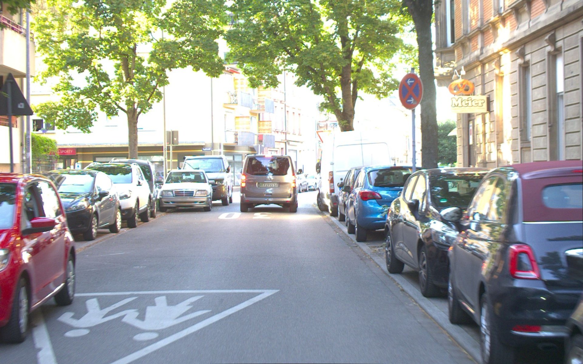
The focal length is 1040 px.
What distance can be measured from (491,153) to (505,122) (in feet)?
5.66

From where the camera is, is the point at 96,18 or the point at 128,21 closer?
the point at 128,21

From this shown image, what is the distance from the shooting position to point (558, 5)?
24046 millimetres

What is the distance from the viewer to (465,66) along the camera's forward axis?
3569cm

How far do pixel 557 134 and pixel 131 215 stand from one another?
400 inches

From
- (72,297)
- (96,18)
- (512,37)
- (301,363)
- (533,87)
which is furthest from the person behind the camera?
(96,18)

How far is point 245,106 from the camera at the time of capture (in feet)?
238

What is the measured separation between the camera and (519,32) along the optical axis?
27.9 metres

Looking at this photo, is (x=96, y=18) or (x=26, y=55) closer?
(x=26, y=55)

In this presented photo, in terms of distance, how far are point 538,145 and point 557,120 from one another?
1.79 meters

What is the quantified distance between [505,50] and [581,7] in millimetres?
7067

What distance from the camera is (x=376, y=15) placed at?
3254 centimetres

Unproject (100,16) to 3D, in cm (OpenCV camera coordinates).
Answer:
(-728, -618, 3998)

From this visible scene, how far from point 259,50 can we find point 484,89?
8206mm

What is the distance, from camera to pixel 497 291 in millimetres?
7070

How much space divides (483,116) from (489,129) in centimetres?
121

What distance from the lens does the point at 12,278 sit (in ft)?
28.4

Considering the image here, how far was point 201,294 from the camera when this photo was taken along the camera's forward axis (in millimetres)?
12310

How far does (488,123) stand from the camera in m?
31.8

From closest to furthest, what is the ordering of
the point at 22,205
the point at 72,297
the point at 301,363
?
1. the point at 301,363
2. the point at 22,205
3. the point at 72,297

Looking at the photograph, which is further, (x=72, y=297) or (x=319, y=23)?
(x=319, y=23)

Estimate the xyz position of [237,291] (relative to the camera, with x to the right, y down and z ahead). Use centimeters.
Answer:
(-63, 136, 1265)

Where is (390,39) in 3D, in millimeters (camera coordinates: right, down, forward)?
(3361, -4577, 34617)
